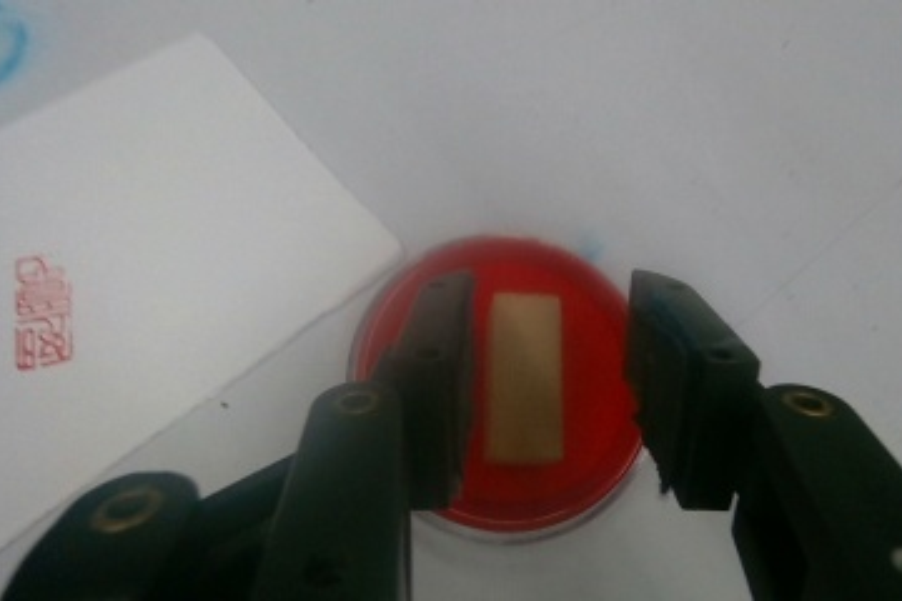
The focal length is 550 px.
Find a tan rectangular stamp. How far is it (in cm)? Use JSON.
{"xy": [524, 376], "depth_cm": 13.0}
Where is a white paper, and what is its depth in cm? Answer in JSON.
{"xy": [129, 314], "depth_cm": 14.5}
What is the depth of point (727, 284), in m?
0.172
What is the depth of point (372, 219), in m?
0.163
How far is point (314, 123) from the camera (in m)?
0.173
